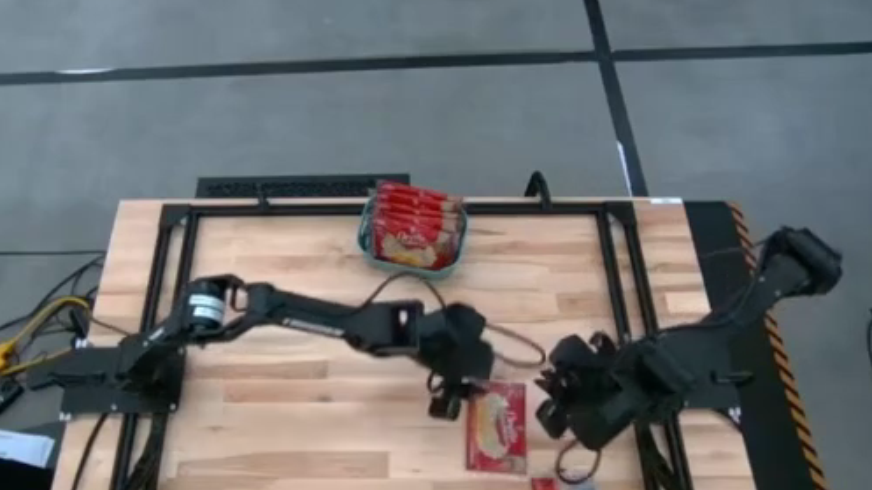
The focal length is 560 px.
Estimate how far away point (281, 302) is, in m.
0.733
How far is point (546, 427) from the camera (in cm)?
80.6
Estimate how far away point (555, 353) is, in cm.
80.0
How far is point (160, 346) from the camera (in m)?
0.813
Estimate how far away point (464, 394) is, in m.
0.895
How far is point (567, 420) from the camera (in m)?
0.813
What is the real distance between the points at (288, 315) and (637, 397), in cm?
45.9
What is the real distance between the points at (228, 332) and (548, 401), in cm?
45.7
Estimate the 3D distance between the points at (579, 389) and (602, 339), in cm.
10.0
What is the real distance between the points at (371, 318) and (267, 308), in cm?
15.3
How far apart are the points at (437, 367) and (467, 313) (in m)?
0.112
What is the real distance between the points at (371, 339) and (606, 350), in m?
0.366
